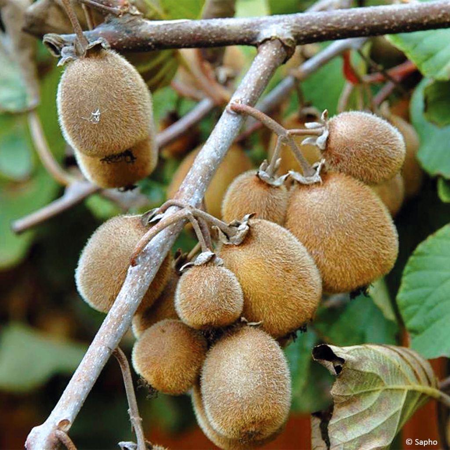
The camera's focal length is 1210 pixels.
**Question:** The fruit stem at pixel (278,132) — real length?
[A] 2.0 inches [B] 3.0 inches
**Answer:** A

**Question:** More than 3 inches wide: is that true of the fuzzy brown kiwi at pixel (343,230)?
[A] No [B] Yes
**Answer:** A

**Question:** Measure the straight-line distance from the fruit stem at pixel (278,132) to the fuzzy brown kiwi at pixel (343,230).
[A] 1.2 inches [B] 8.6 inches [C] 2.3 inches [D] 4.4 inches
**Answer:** C

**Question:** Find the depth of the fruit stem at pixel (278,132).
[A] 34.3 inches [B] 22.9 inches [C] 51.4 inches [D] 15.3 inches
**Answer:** B

